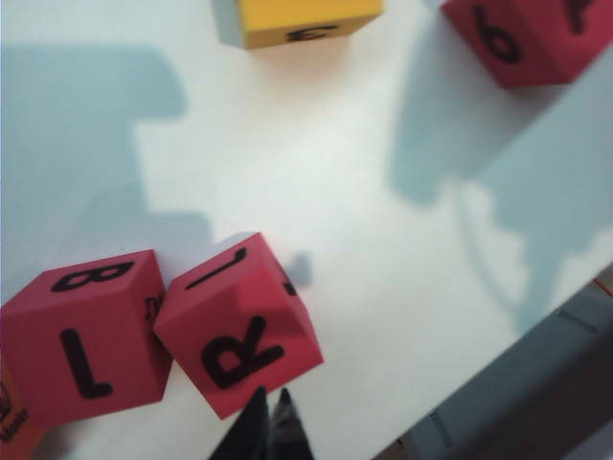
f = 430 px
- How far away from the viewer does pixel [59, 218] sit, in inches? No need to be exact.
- 8 inches
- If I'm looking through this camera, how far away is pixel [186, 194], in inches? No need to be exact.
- 8 inches
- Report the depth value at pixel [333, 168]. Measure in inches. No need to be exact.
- 9 inches
